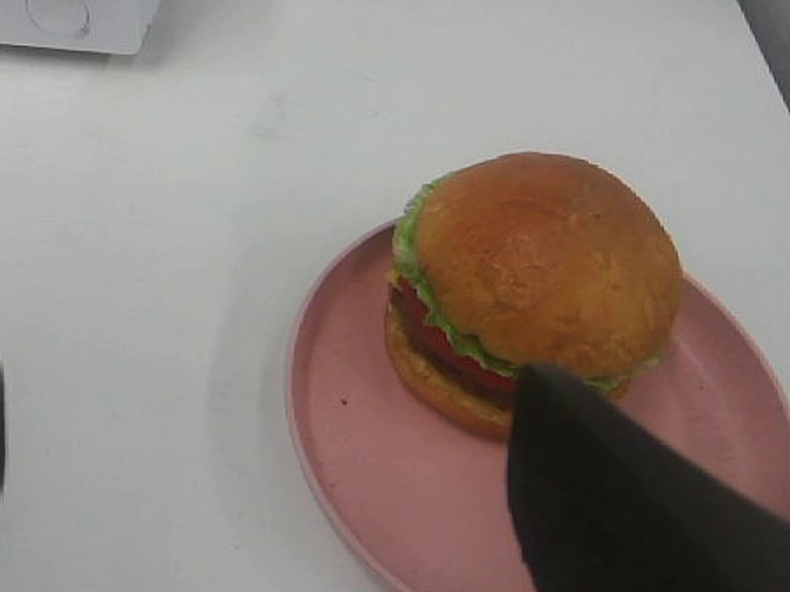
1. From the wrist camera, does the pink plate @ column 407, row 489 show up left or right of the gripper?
Right.
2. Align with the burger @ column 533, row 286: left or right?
Right.
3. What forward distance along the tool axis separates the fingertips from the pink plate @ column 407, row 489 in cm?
18.7 cm.
